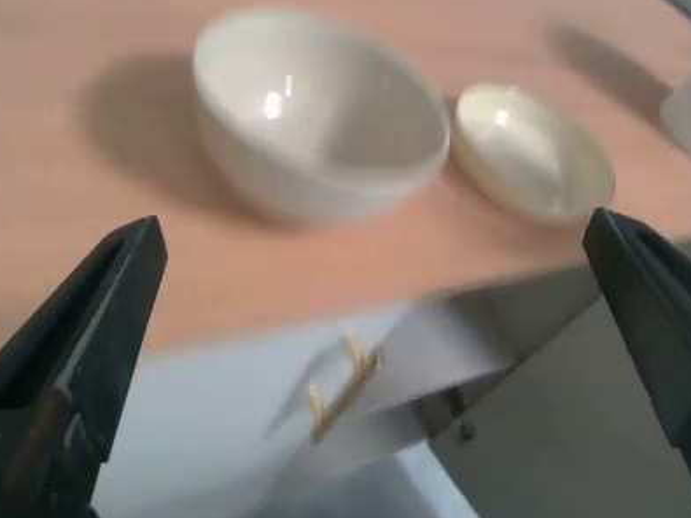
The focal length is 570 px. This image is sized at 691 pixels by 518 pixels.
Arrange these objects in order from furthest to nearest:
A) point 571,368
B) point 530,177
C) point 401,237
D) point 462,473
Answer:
point 462,473 → point 571,368 → point 530,177 → point 401,237

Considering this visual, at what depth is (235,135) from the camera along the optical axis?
0.263m

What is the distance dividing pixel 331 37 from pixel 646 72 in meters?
0.609

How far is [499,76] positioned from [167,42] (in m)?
0.340

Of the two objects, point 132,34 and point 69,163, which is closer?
point 69,163

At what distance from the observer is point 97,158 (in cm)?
29.8

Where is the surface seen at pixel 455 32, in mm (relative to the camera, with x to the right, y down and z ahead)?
(120, -249, 621)

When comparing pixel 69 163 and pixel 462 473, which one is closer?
pixel 69 163

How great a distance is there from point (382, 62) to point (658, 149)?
0.399 metres

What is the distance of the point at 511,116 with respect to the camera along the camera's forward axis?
502 mm

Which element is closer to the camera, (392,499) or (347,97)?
(347,97)

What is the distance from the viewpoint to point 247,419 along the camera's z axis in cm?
45.5

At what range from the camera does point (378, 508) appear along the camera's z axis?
1064mm

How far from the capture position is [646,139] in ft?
2.011

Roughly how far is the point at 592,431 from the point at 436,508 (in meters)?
0.456

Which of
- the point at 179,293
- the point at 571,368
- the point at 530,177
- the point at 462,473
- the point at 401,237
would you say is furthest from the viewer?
the point at 462,473

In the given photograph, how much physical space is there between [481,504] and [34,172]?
91.1 cm

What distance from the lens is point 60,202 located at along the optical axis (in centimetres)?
27.0

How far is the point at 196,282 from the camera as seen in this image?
269 mm

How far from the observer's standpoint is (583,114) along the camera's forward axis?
23.44 inches

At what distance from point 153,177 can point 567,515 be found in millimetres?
795

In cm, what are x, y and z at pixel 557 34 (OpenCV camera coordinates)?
(28.1, -30.0, 75.4)

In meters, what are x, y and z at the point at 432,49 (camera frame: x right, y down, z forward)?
(0.086, -0.209, 0.564)
